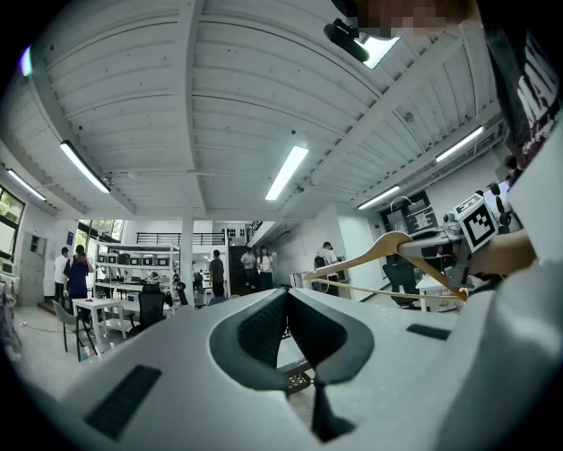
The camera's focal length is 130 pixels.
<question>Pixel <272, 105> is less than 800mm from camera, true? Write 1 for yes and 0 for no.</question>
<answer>0</answer>
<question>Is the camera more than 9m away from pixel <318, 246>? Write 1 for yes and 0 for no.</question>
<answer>0</answer>
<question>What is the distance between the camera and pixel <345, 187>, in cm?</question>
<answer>Roughly 294cm from the viewpoint.</answer>
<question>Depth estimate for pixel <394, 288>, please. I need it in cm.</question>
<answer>Approximately 167cm.</answer>
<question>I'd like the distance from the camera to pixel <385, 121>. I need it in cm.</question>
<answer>About 128cm from the camera.</answer>
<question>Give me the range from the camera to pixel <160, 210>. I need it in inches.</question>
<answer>It's about 102in away.</answer>
